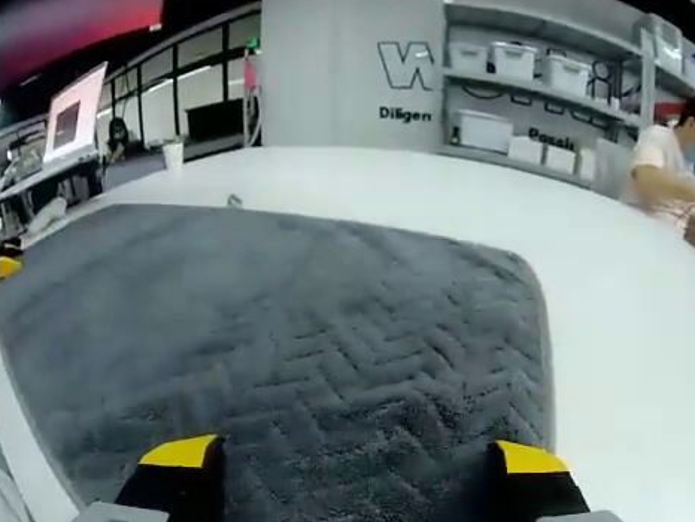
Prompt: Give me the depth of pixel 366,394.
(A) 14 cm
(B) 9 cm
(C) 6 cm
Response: A

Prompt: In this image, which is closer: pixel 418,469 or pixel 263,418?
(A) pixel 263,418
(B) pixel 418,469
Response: B

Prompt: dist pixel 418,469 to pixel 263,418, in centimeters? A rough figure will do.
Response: 7 cm

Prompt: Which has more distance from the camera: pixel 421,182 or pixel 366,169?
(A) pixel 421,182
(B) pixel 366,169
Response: B

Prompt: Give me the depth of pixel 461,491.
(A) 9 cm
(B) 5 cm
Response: A

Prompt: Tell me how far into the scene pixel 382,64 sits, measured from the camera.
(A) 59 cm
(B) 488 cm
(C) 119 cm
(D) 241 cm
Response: D

